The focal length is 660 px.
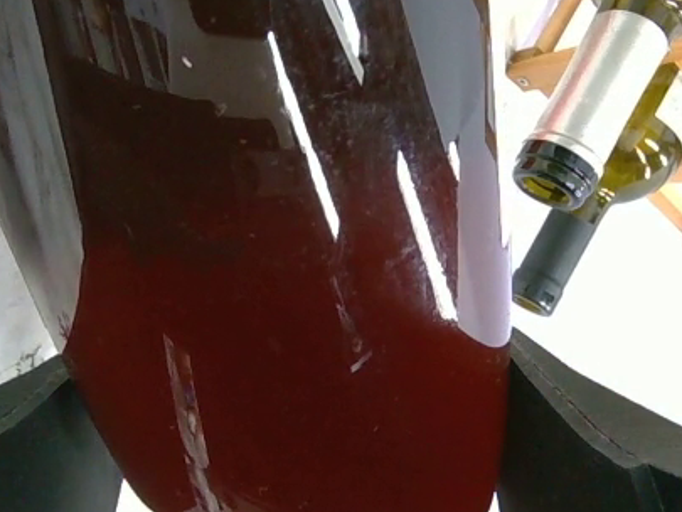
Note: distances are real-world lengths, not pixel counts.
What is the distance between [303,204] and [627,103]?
7.37 inches

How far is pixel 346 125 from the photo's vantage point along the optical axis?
0.08m

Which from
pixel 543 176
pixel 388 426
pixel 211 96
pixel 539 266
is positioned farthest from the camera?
pixel 539 266

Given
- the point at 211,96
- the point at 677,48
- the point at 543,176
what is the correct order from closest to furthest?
the point at 211,96
the point at 543,176
the point at 677,48

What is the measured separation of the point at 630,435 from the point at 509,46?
0.36 m

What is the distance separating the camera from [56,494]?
10.1 cm

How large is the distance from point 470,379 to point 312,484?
0.03m

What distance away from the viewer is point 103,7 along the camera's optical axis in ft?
0.23

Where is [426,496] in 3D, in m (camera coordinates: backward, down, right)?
(-0.108, 0.039, 0.014)

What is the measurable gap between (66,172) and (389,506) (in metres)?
0.07

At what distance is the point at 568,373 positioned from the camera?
0.351ft

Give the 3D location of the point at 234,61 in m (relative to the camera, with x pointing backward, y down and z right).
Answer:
(-0.071, -0.021, -0.012)

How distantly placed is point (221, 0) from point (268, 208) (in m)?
0.02

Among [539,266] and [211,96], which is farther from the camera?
[539,266]

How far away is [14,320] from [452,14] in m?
0.13

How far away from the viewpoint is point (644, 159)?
36.0cm

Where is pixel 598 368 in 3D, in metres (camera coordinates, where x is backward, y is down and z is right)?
(-0.626, 0.106, 0.244)

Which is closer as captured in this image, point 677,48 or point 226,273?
point 226,273

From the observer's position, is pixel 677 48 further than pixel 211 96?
Yes

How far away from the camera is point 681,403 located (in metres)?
0.60

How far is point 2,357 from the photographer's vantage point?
162mm

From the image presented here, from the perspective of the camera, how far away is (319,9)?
70 mm

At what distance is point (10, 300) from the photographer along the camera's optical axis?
0.16m
